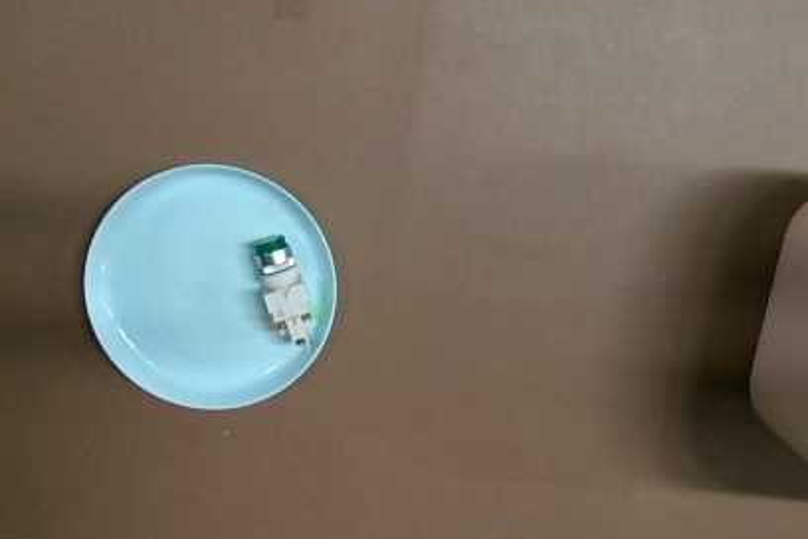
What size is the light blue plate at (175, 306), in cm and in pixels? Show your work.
Actual span ≈ 18.4 cm
Edges: (86, 287), (335, 287)
Span in pixels = 335 - 86 = 249 px
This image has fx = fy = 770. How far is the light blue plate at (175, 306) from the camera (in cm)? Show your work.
Distance = focal length * actual span / span in pixels = 770 * 18.4 / 249 = 56.9 cm
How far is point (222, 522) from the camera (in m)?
0.620
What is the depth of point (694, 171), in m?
0.558
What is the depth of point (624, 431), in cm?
60.2
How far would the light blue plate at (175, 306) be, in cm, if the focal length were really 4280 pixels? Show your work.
Distance = focal length * actual span / span in pixels = 4280 * 18.4 / 249 = 316.3 cm
